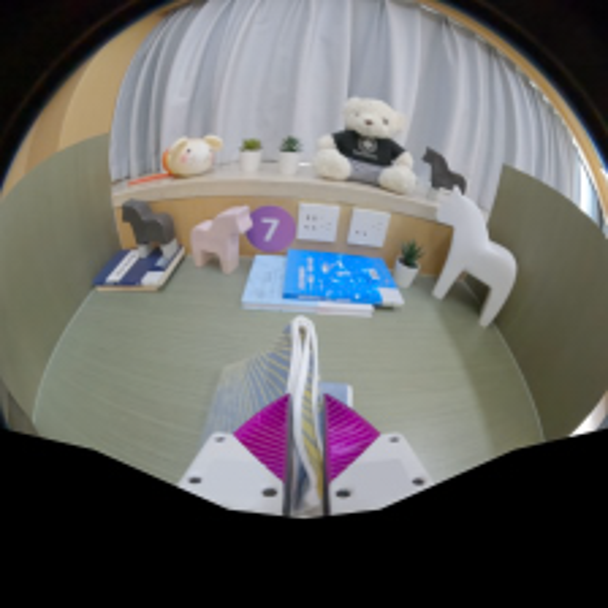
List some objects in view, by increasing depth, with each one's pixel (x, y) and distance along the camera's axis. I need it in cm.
- light blue book: [343, 392], 30.2 cm
- white horse figurine: [473, 253], 41.0 cm
- black horse figurine: [150, 229], 43.6 cm
- white plush toy: [185, 156], 43.9 cm
- blue book: [126, 270], 44.7 cm
- pink horse figurine: [218, 237], 45.9 cm
- white plush toy: [367, 150], 46.8 cm
- light blue book: [264, 283], 47.3 cm
- small potted plant: [291, 147], 48.5 cm
- black horse figurine: [441, 175], 48.6 cm
- blue book: [310, 275], 48.8 cm
- white wall socket: [316, 221], 51.2 cm
- small potted plant: [405, 270], 51.3 cm
- white wall socket: [367, 226], 51.7 cm
- small potted plant: [251, 150], 52.4 cm

